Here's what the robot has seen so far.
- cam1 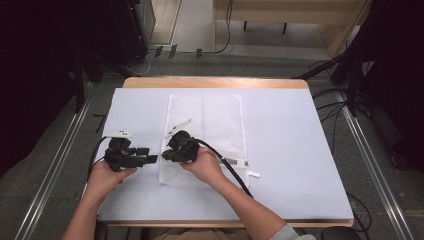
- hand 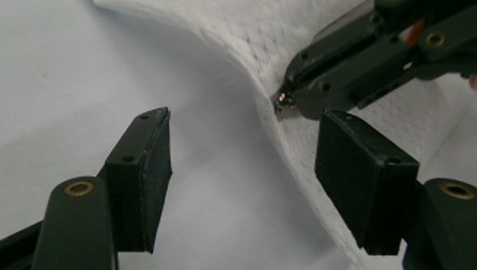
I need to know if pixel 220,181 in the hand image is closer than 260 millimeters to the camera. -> Yep
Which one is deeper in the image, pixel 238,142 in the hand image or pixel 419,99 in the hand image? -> Pixel 419,99 in the hand image
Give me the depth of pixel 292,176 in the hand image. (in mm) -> 159 millimeters
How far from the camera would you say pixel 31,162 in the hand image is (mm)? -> 117 millimeters
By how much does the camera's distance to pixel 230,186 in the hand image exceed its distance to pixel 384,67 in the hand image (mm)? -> 38 millimeters
